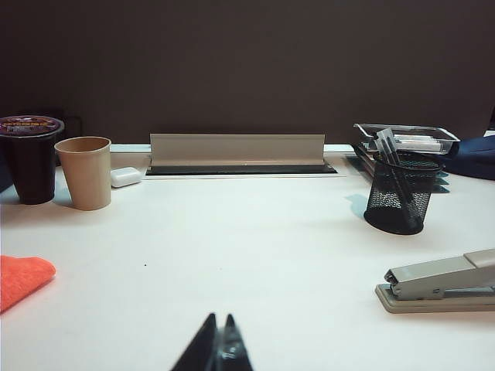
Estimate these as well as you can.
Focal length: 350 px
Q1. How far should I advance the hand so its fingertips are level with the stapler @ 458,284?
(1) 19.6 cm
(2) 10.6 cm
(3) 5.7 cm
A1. 1

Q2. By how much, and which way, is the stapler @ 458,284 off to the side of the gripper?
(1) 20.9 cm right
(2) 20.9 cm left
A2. 1

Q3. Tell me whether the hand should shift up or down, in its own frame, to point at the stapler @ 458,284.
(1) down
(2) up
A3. 1

